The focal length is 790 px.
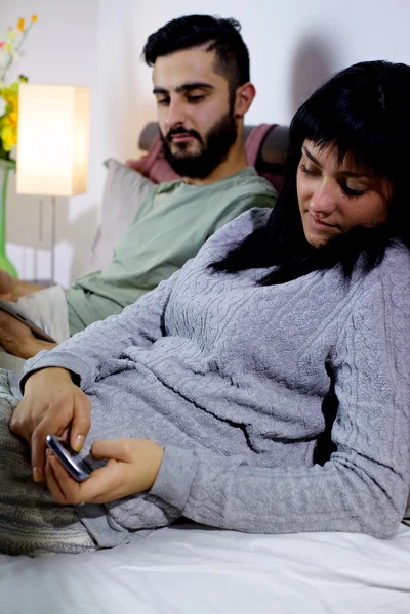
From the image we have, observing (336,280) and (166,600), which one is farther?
(336,280)

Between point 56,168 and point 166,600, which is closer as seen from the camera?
point 166,600

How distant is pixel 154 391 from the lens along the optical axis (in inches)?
43.5

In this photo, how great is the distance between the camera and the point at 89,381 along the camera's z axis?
115cm

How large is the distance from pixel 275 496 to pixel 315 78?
129 cm

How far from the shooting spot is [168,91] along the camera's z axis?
203 centimetres

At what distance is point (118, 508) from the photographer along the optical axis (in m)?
0.93

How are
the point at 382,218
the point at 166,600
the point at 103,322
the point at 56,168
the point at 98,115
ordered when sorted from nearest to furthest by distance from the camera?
1. the point at 166,600
2. the point at 382,218
3. the point at 103,322
4. the point at 56,168
5. the point at 98,115

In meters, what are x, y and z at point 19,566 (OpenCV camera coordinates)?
(-0.21, 0.29, 0.89)

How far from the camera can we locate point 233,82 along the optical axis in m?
2.02

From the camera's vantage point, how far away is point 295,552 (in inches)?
35.9

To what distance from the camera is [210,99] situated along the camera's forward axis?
1.99 meters

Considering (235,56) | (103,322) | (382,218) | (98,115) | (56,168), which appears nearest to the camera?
(382,218)

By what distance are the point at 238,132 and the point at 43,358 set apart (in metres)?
1.07

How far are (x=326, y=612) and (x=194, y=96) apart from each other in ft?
4.74

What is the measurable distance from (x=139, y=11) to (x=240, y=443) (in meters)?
2.53

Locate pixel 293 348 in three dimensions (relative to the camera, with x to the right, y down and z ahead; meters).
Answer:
(0.12, 0.05, 1.03)

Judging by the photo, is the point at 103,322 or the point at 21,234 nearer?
the point at 103,322

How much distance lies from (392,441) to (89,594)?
374 mm

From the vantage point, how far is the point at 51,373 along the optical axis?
3.63 feet

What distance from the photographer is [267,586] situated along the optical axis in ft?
2.85

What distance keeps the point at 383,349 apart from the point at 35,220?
316 cm

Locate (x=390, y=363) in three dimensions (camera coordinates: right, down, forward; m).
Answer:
(0.22, 0.07, 0.92)
